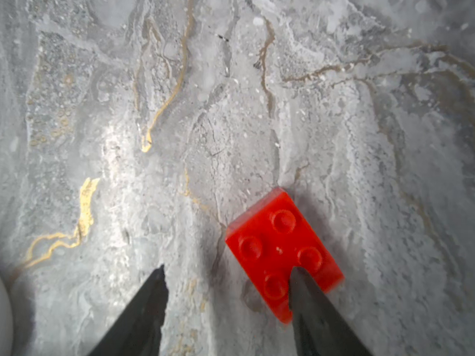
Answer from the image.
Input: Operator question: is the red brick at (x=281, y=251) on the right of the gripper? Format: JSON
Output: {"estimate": true}
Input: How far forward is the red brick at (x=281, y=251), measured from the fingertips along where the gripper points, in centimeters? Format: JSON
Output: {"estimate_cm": 0.9}
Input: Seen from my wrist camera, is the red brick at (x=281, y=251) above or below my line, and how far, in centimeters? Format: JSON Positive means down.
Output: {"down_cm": -0.6}
